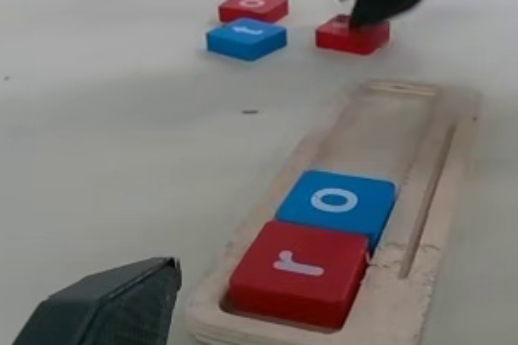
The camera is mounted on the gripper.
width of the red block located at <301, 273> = 35 mm
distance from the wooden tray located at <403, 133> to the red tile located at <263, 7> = 167 mm
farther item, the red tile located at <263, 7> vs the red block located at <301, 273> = the red tile
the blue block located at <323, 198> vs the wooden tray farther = the wooden tray
